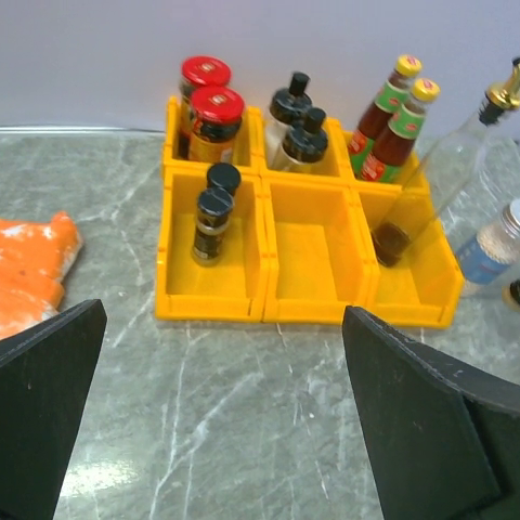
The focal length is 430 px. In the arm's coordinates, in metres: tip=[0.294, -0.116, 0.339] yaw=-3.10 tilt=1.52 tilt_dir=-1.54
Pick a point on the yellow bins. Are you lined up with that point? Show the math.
Yellow bins: pixel (307, 309)
Where the gripper would land if lowered straight down: (166, 475)
Error right in the image ≈ 0.138 m
Error up in the image ≈ 0.173 m
Image right, in the arm's axes = (cos(yaw), sin(yaw)) = (cos(-3.10), sin(-3.10)) = (-0.999, -0.042)
Image up, in the arm's axes = (-sin(yaw), cos(yaw)) = (0.042, -0.999)
Move = error right × image right + error up × image up = 0.138 × (-0.999, -0.042) + 0.173 × (0.042, -0.999) = (-0.131, -0.179) m
New position = tip + move = (0.294, -0.116) + (-0.131, -0.179) = (0.163, -0.295) m
Distance to move = √((-0.131)² + (-0.179)²) = 0.222 m
Lined up (within 0.02 m)? 0.222 ≥ 0.02, so no
